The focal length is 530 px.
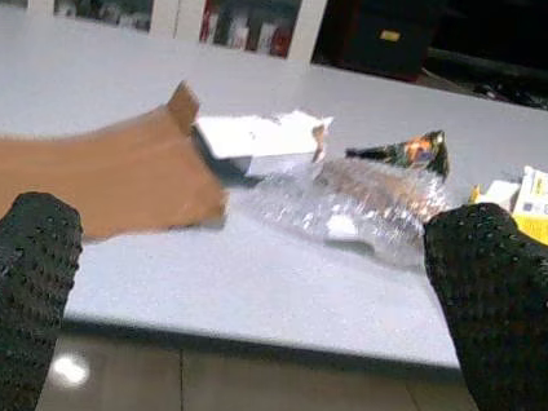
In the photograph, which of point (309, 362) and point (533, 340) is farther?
point (309, 362)

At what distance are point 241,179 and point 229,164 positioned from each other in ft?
0.072

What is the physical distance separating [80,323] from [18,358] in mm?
206

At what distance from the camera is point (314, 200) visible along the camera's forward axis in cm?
40.3

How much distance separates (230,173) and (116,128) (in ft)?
0.350

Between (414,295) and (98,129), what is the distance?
0.936 ft

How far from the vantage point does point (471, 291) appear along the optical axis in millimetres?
92

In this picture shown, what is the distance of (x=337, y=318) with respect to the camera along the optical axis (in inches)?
12.72

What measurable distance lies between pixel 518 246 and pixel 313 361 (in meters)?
0.225

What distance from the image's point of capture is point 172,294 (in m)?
0.299

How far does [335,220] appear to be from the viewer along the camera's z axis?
385mm

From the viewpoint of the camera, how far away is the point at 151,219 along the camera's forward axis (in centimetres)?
35.2

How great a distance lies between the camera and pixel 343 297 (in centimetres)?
34.1

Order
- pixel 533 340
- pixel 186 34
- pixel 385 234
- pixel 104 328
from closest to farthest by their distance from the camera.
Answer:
pixel 533 340 < pixel 104 328 < pixel 385 234 < pixel 186 34

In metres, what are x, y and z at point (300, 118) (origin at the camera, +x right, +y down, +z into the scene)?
(0.022, -0.079, 0.477)

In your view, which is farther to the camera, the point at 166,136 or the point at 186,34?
the point at 186,34

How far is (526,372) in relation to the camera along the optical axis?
0.078 meters

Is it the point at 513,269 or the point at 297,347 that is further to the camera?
the point at 297,347

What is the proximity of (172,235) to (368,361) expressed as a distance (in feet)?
0.471

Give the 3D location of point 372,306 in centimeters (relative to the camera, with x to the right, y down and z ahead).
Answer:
(6.0, 6.3, 34.2)

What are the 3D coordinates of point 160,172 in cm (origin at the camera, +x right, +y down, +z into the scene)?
(-8.7, -2.5, 39.5)

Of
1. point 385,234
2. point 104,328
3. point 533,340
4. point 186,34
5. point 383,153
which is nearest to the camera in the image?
point 533,340

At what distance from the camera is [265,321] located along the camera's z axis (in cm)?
30.2
